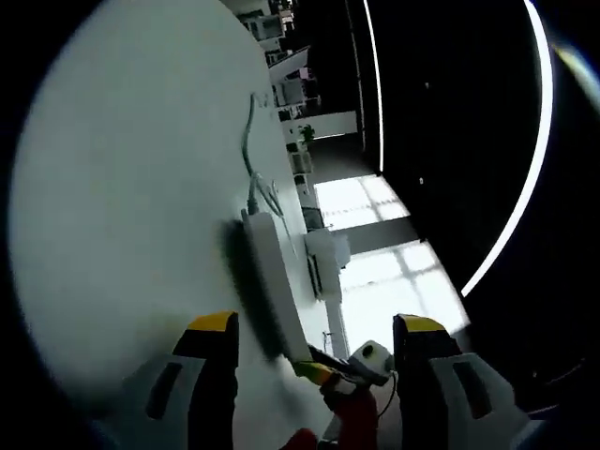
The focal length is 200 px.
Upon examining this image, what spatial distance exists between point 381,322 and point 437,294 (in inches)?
38.85

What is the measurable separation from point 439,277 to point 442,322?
2.492ft

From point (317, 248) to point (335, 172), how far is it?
4.26 m

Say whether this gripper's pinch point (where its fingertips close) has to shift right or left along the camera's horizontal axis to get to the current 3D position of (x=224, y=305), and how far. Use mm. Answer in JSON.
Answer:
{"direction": "left", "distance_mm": 72}

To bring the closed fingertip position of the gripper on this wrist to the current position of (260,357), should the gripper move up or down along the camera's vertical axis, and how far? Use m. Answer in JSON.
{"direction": "down", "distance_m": 0.096}

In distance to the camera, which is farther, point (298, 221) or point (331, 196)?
point (331, 196)

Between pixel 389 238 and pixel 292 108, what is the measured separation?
9.090ft

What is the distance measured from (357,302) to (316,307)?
74.79 inches

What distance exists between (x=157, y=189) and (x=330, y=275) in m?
1.06

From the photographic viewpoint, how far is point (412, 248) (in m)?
3.09

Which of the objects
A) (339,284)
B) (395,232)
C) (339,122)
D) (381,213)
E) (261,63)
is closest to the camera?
(261,63)

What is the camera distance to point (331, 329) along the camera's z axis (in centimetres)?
242.6

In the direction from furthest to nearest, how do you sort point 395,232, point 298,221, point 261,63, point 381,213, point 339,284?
point 381,213 > point 395,232 > point 339,284 > point 298,221 > point 261,63

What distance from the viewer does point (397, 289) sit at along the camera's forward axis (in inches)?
105.01

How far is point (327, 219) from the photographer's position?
3888 mm

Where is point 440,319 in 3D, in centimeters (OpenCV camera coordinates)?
(182.4, 133.7, 216.6)

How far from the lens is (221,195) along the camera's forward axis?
0.598ft

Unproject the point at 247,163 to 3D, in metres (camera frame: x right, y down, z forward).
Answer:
(-0.098, -0.094, 0.277)

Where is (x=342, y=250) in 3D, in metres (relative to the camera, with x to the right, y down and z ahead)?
(0.212, 0.177, 1.392)

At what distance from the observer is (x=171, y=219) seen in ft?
0.33

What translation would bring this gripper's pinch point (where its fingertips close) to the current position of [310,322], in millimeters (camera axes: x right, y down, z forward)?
(-5, 301, 532)

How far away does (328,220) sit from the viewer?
12.693 ft

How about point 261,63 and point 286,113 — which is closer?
point 261,63

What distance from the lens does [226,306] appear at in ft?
0.49

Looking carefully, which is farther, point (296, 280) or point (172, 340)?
point (296, 280)

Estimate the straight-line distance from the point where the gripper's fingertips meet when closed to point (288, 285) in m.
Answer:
0.07

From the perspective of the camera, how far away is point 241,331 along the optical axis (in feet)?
0.53
